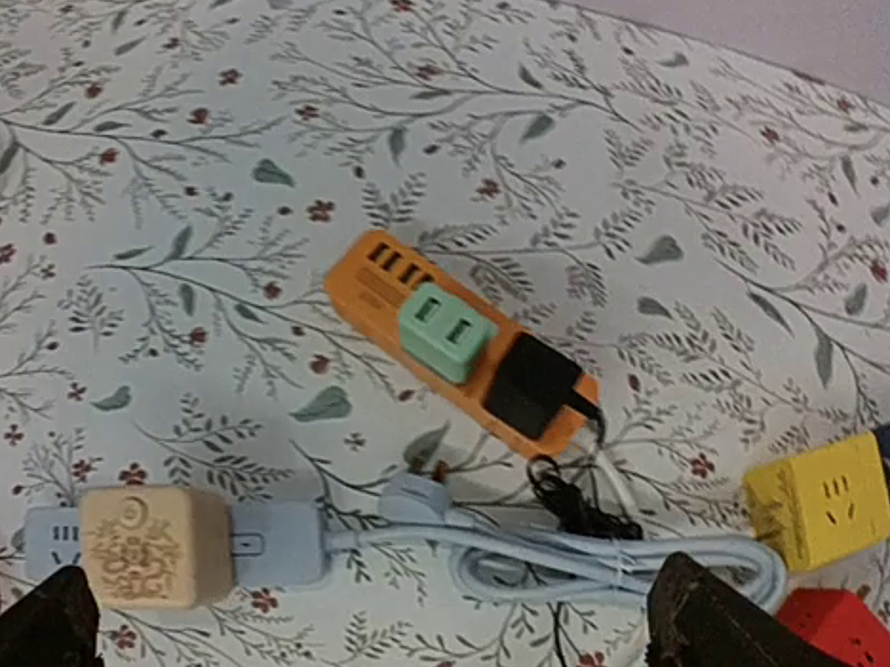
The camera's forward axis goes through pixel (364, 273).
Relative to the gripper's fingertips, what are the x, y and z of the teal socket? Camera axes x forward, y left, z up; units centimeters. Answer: 19.7, -3.5, 2.5
